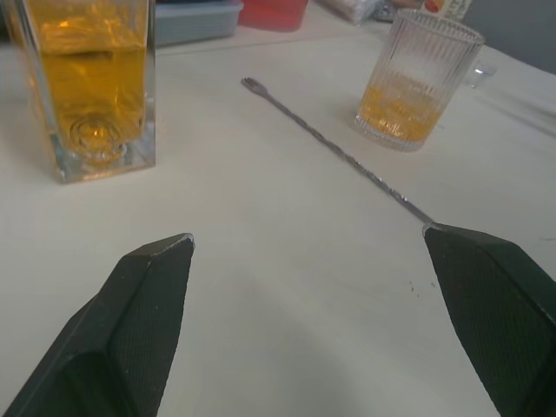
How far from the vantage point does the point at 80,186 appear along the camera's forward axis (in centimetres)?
18.1

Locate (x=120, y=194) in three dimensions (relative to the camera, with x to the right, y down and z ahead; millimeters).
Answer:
(-85, -8, 184)

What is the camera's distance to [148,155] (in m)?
0.201

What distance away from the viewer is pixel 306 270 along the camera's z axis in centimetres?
17.3

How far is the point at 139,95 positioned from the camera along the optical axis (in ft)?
0.569

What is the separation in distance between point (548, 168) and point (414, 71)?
0.191 metres

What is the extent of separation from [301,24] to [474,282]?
50.1cm

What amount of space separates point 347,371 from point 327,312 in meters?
0.027

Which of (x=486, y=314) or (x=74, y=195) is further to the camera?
(x=74, y=195)

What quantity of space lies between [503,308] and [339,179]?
178mm

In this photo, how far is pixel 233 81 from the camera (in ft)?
1.047

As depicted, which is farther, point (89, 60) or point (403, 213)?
point (403, 213)

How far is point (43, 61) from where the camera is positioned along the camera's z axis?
14.0 cm

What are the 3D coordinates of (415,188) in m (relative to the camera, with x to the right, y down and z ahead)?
(0.103, -0.015, 0.254)

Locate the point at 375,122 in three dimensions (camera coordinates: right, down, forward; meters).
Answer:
(0.084, -0.073, 0.291)

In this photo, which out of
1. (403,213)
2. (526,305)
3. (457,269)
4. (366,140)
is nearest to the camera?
(526,305)

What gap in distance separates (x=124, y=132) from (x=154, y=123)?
1.7 centimetres

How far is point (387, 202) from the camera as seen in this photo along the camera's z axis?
0.232 meters

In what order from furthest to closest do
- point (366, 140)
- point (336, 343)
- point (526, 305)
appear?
point (366, 140), point (336, 343), point (526, 305)

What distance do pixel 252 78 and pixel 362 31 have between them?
0.331m

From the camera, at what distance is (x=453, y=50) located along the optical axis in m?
0.244

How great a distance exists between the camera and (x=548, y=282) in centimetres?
6.4

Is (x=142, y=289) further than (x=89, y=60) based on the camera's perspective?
No
